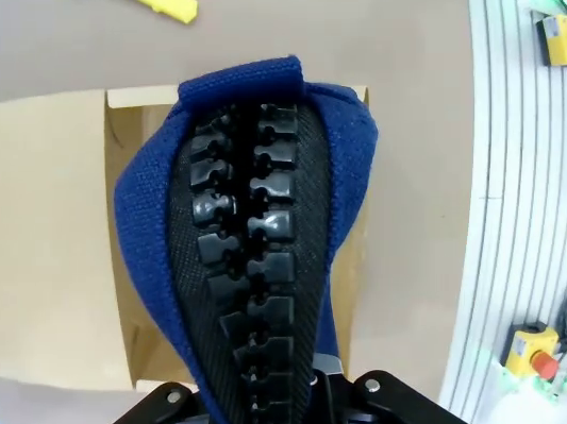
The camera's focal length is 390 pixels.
I'm checking: the spot at pixel (x=212, y=21) further than 40 cm from the camera? Return JSON.
Answer:
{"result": false}
Distance of the spot at pixel (x=293, y=47) from the lens in centimeters? Return JSON.
Answer:
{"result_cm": 32.0}
What's the camera depth reading for the spot at pixel (x=84, y=5) in centimeters? Return JSON.
Answer:
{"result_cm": 29.6}
what depth is the spot at pixel (x=418, y=267) at
Use centimeters. Return JSON.
Answer:
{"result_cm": 37.0}
The spot at pixel (x=537, y=411) is how far from the camera in centimeters? Return JSON.
Answer:
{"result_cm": 48.6}
Say how far the spot at pixel (x=216, y=344) is from the spot at pixel (x=212, y=21). Use centimeters. Return JSON.
Answer:
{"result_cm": 31.3}
